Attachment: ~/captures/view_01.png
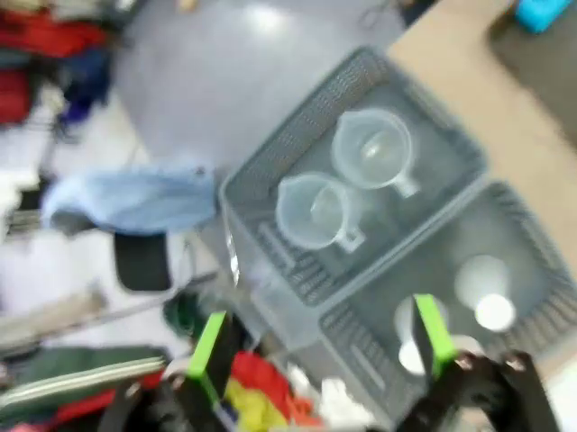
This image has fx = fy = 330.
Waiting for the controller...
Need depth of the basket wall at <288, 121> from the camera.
42.5 cm
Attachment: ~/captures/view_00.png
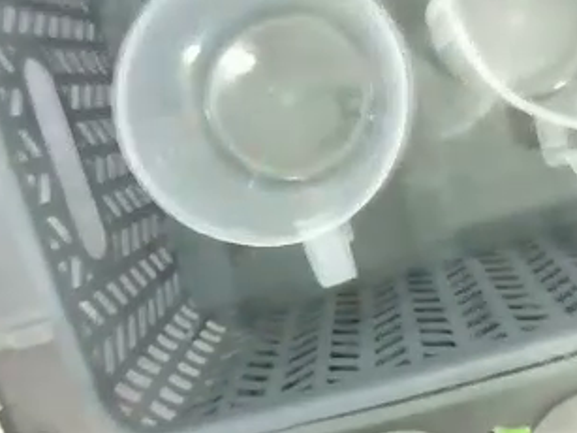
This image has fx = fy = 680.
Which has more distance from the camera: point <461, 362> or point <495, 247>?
point <495, 247>
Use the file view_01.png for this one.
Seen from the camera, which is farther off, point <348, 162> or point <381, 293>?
point <381, 293>
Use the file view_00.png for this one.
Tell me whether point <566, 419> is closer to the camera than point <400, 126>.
no
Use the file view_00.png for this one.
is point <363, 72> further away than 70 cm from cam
no
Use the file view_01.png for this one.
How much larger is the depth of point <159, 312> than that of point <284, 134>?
152.0 cm
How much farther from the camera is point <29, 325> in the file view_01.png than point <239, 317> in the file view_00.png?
151.5 cm
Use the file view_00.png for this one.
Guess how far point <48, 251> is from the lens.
23.0 cm
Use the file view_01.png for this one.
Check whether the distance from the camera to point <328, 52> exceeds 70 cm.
yes
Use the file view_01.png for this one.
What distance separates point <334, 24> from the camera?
139.4 cm
